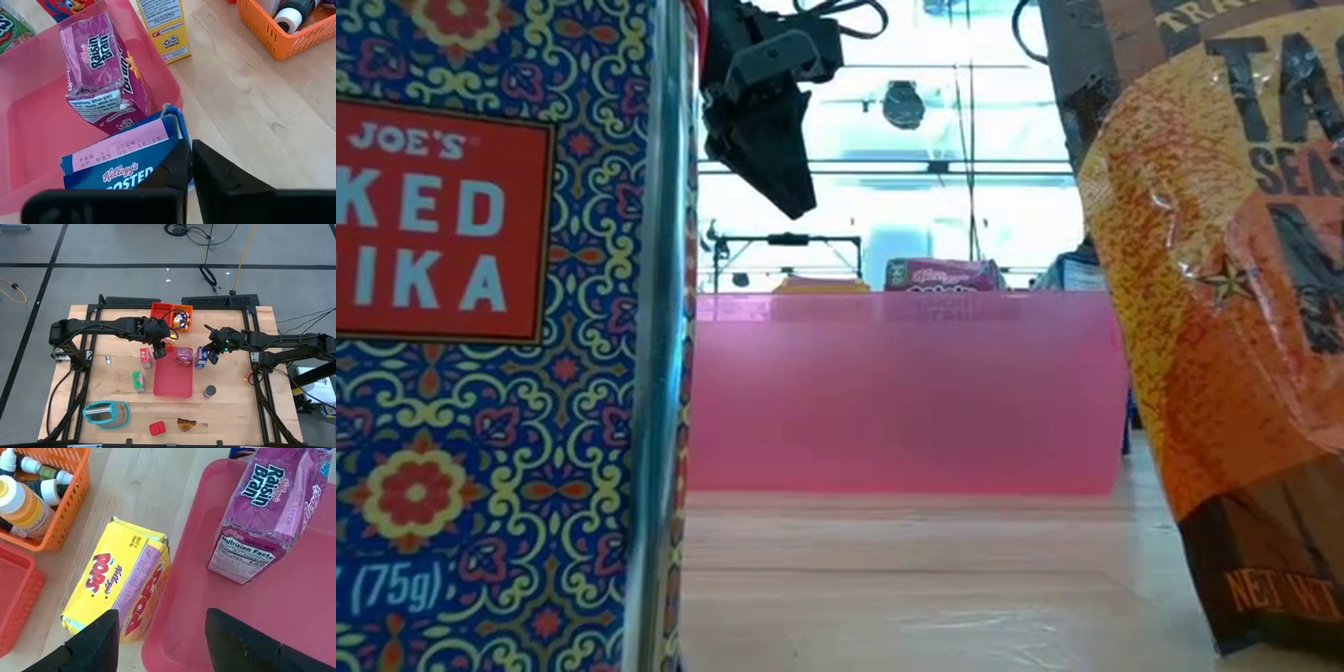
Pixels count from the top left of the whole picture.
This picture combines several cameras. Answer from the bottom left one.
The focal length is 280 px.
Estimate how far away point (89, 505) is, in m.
0.31
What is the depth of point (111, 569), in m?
0.16
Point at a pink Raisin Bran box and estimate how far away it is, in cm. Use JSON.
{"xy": [269, 507], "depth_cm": 16.3}
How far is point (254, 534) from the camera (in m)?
0.16
